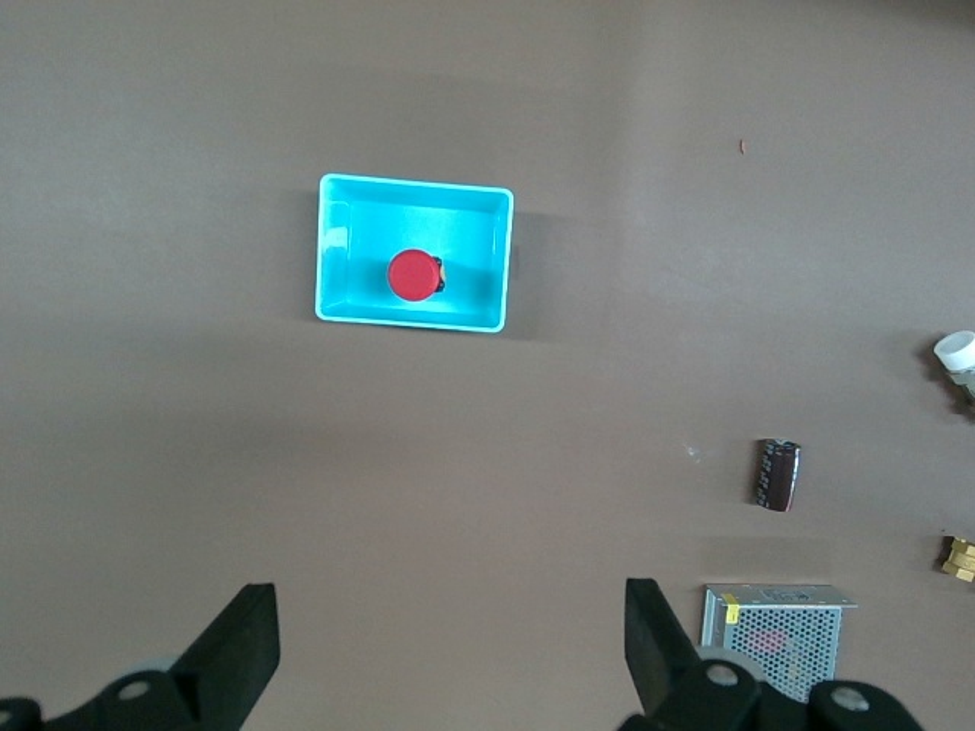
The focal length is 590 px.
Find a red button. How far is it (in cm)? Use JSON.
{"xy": [412, 276], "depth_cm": 43.5}
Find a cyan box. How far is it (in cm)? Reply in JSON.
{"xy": [338, 229], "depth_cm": 47.9}
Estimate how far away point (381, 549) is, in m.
0.547
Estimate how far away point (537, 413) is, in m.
0.537
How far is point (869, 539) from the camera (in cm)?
57.0
